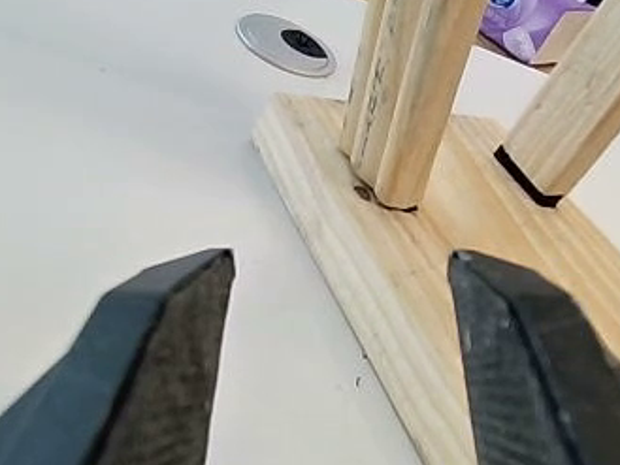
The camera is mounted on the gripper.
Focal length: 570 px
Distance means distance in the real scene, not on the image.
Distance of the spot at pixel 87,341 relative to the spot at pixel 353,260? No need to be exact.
The straight-line distance between the spot at pixel 353,260 and the spot at pixel 87,341 is 13 cm.
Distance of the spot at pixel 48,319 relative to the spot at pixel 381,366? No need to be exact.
The straight-line distance between the spot at pixel 381,366 and the spot at pixel 48,319 is 10 cm.
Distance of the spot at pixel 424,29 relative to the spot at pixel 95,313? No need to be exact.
The straight-line distance between the spot at pixel 95,313 and the spot at pixel 424,29 is 13 cm.
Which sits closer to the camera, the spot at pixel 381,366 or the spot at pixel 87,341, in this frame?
Comparing how far the spot at pixel 381,366 and the spot at pixel 87,341 are from the camera, the nearer is the spot at pixel 87,341.
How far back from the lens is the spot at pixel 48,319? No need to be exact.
The distance between the lens and the spot at pixel 48,319 is 15 cm.
